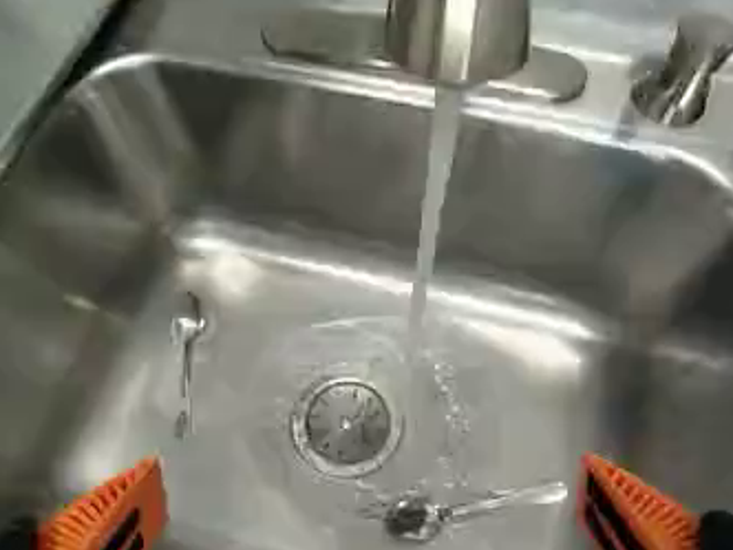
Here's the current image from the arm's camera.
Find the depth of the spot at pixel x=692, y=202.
38.8 centimetres

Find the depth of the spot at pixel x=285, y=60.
44.0 centimetres

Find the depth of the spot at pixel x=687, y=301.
40.3 centimetres

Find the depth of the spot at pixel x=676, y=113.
39.8 centimetres

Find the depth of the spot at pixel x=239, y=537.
45.0 centimetres

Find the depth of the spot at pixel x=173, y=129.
48.9 centimetres

